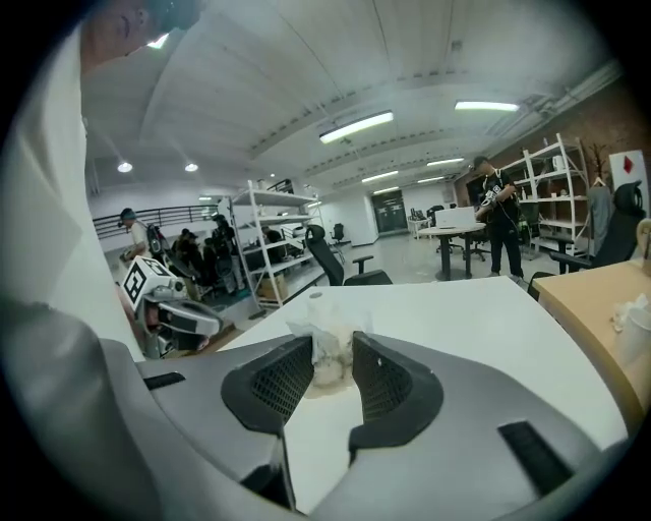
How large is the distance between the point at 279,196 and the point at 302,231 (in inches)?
33.97

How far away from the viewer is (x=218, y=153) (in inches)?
83.40

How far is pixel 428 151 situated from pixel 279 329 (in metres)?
5.67

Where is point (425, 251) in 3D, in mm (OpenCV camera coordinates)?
(2502, -215, 3771)

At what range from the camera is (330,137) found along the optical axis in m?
2.14

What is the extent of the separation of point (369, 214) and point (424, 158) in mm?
2798

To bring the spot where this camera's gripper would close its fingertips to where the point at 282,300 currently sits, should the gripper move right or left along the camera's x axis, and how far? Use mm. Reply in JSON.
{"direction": "left", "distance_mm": 769}

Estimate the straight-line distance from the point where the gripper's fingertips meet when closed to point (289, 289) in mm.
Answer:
2796

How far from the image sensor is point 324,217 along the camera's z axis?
6.03m

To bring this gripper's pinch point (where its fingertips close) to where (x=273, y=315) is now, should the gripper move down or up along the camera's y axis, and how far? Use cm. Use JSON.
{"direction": "down", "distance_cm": 14.7}

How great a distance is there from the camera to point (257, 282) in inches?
99.52

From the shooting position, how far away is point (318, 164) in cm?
380.9

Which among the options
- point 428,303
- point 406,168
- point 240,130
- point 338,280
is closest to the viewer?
point 428,303

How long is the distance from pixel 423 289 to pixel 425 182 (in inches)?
252.79

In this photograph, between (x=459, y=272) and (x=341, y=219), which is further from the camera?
(x=341, y=219)

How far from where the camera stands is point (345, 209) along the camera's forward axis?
568.3 cm

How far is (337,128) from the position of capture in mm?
1964

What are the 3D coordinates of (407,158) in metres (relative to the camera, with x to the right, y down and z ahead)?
(2.429, -3.301, 4.178)

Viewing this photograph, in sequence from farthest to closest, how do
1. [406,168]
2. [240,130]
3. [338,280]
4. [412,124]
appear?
[406,168] > [412,124] > [240,130] > [338,280]

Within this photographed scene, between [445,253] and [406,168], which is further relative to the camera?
[406,168]

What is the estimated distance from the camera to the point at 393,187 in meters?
5.32

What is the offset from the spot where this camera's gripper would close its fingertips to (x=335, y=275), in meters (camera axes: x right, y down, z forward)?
(0.031, 0.080, 1.211)

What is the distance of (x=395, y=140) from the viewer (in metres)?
3.06

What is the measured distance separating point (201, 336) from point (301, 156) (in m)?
3.98

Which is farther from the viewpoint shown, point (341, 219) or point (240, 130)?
point (341, 219)

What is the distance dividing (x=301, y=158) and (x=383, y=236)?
4.19m

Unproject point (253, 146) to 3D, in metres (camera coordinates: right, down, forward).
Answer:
(-1.478, -2.141, 2.320)
